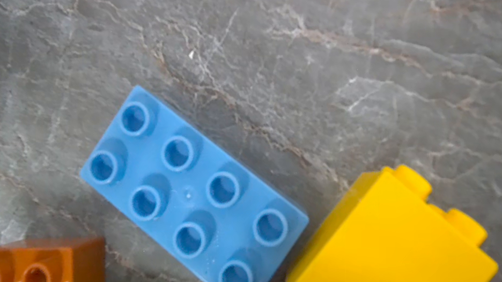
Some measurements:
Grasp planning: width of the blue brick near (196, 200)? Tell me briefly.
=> In reality, the blue brick near (196, 200) is 0.031 m wide.
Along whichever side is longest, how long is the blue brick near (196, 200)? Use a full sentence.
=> The span of the blue brick near (196, 200) along its longest direction is 0.063 m.
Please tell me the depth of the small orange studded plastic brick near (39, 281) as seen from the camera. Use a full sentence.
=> From the viewpoint of this photo, the small orange studded plastic brick near (39, 281) is 0.109 m away.
